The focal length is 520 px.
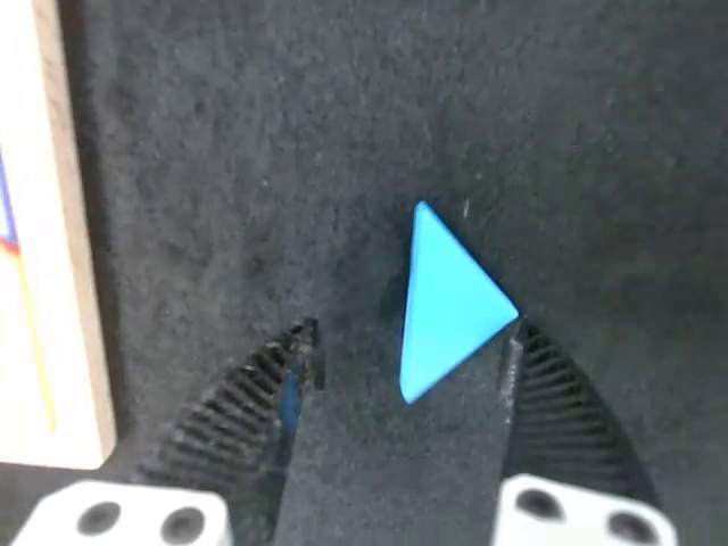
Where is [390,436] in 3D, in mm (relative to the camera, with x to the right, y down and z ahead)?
(9, 47, 142)

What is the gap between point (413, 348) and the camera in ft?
0.407

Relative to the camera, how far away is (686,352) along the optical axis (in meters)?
0.129

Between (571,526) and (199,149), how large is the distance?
0.322ft

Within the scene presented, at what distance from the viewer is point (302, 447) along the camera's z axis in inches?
5.69

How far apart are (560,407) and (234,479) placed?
0.060 m

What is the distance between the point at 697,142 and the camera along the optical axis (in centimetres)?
10.9

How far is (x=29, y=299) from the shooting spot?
123 mm

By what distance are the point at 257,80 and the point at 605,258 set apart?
0.286 ft

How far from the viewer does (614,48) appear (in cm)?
10.3

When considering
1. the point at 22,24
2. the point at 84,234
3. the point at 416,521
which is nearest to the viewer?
the point at 22,24

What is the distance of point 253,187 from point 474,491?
0.106 m

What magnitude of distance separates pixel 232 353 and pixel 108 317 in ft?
0.105

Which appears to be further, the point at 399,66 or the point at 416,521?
the point at 416,521

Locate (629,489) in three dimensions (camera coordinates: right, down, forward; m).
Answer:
(0.042, 0.035, 0.081)

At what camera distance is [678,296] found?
0.123 metres

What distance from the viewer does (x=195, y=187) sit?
0.381ft

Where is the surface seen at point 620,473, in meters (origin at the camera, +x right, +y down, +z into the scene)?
(0.042, 0.034, 0.084)

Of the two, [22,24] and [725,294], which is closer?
[22,24]

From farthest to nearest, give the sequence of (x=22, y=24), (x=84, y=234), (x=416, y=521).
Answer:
(x=416, y=521) → (x=84, y=234) → (x=22, y=24)

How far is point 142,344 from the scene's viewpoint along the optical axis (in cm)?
13.3

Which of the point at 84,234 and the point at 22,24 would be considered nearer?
the point at 22,24

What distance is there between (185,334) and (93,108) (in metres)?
0.057
